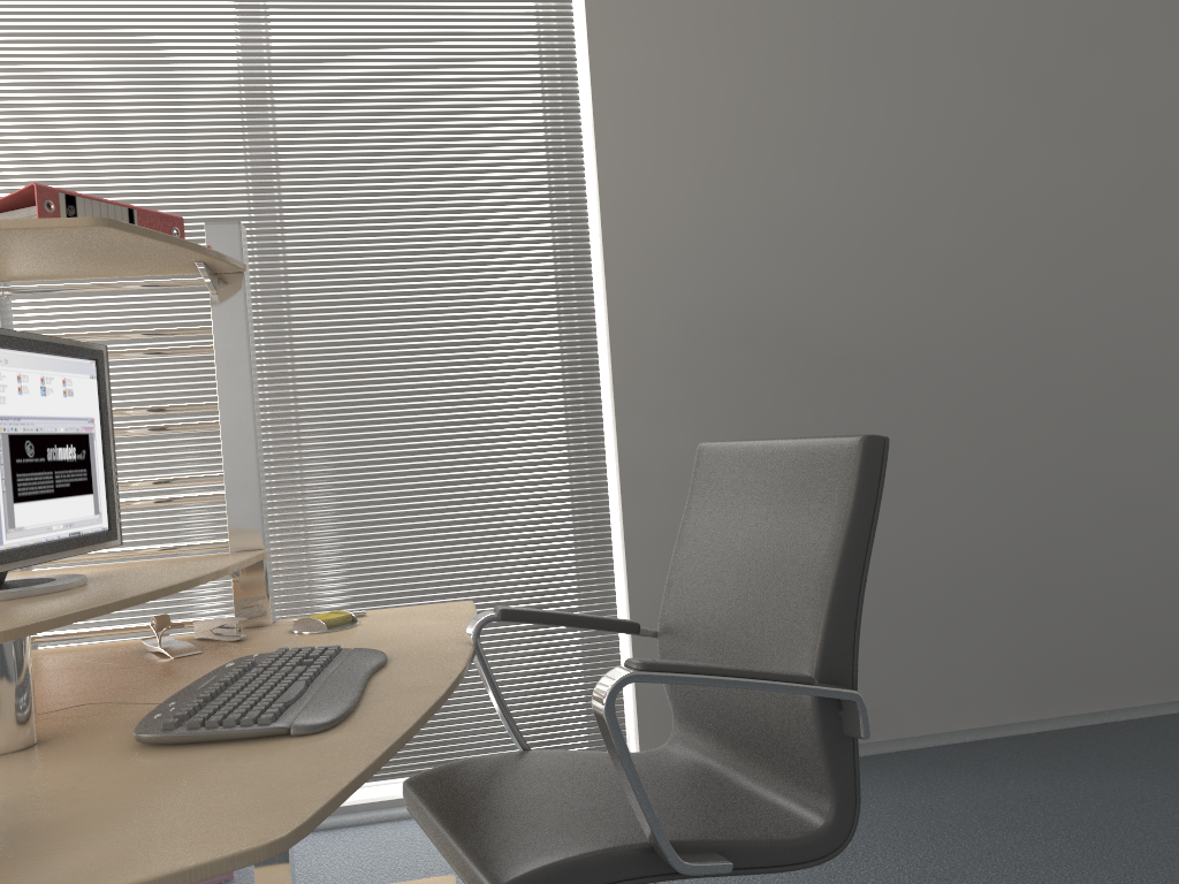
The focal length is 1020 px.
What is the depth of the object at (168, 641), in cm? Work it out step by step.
Edges: (153, 616), (189, 655)
Actual size ~ 10.0 cm
Apparent size = sqrt((189 - 153)**2 + (655 - 616)**2) = 53 px
Distance = focal length * actual size / apparent size = 1020 * 10.0 / 53 = 192.5 cm
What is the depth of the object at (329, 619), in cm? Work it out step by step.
Edges: (293, 625), (365, 616)
Actual size ~ 14.9 cm
Apparent size = sqrt((365 - 293)**2 + (625 - 616)**2) = 73 px
Distance = focal length * actual size / apparent size = 1020 * 14.9 / 73 = 208.2 cm
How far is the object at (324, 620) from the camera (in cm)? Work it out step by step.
Edges: (292, 625), (365, 613)
Actual size ~ 14.8 cm
Apparent size = sqrt((365 - 292)**2 + (625 - 613)**2) = 74 px
Distance = focal length * actual size / apparent size = 1020 * 14.8 / 74 = 204.0 cm
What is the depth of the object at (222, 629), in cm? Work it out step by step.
Edges: (194, 631), (242, 628)
Actual size ~ 9.4 cm
Apparent size = sqrt((242 - 194)**2 + (631 - 628)**2) = 48 px
Distance = focal length * actual size / apparent size = 1020 * 9.4 / 48 = 199.8 cm
